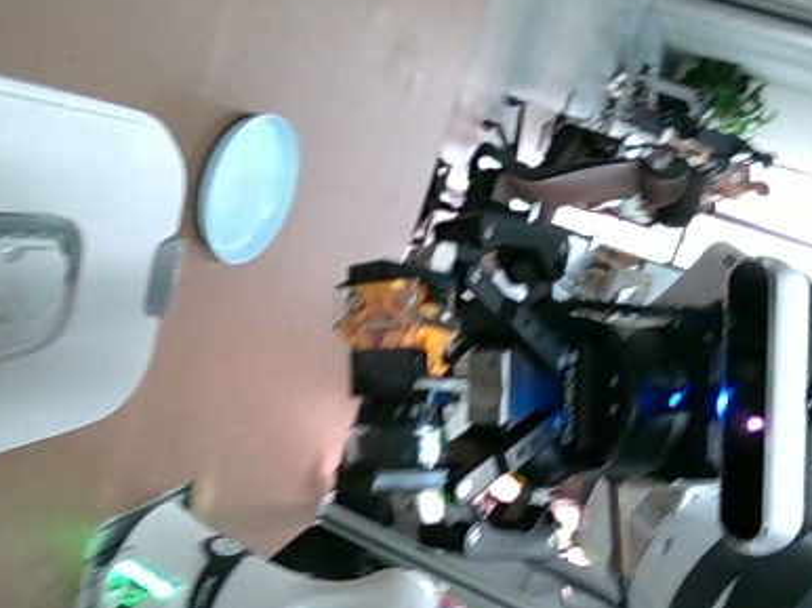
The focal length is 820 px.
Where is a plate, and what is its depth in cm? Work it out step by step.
Position in the image: (251, 175)
Opposite edges: (229, 261), (266, 114)
Span in pixels = sqrt((266 - 229)^2 + (261 - 114)^2) = 152 px
Physical span ≈ 18.1 cm
Depth = focal length * physical span / span in pixels = 820 * 18.1 / 152 = 97.6 cm
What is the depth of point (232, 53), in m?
0.874
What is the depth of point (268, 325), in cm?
118.7
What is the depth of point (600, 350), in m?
0.330
